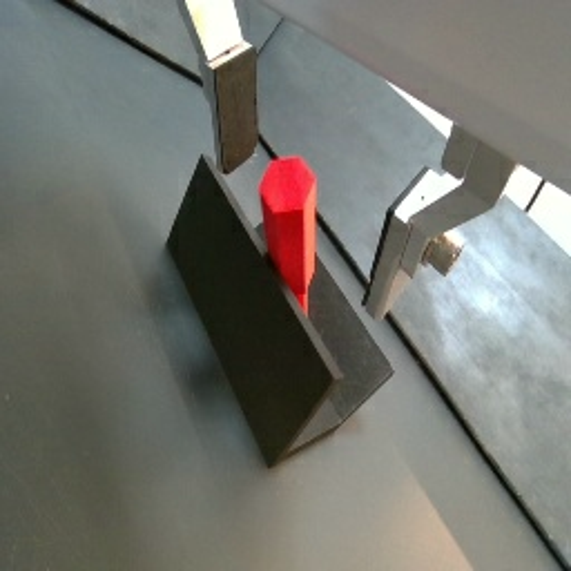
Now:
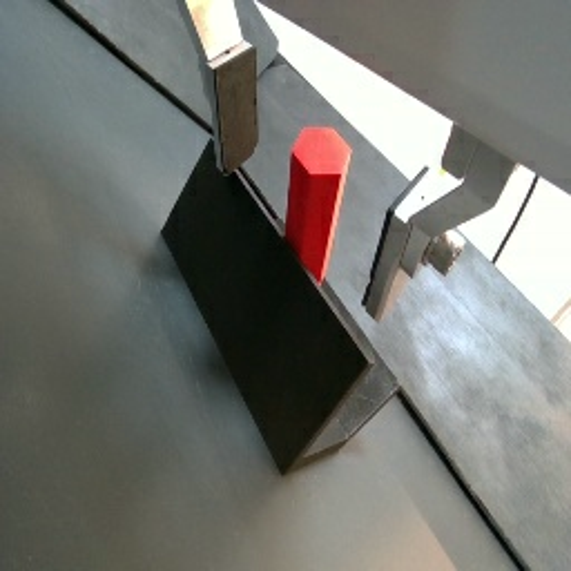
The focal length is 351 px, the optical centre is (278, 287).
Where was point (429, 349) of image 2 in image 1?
[448, 309]
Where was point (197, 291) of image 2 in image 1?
[198, 300]
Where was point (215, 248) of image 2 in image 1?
[210, 262]
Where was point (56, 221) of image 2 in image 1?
[68, 265]
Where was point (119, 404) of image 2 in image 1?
[120, 431]
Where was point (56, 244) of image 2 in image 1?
[68, 289]
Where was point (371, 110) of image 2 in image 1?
hidden
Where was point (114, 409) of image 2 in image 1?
[116, 435]
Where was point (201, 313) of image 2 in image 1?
[202, 321]
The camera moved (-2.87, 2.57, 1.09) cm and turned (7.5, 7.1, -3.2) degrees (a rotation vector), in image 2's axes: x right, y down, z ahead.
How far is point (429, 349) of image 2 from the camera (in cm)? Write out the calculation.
Match in image 1: (448, 309)
Lens distortion: small, but non-square pixels can throw off triangulation
Estimated depth ≈ 36.2 cm
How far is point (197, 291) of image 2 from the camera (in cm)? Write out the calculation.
Match in image 1: (198, 300)
Lens distortion: small
With the camera's turn undone = (198, 300) rotated by (-7.5, -7.1, 3.2) degrees = (147, 342)
Parallax in y = 342 − 291 = 51 px
Pixels from centre = 342 − 287 = 55 px
Depth = (focal length × move down − pixels from centre × move ahead) / parallax = (351 × 2.57 − 55 × 1.09) / 51 = (902.07 − 59.95) / 51 = 842.12 / 51 = 16.5 cm
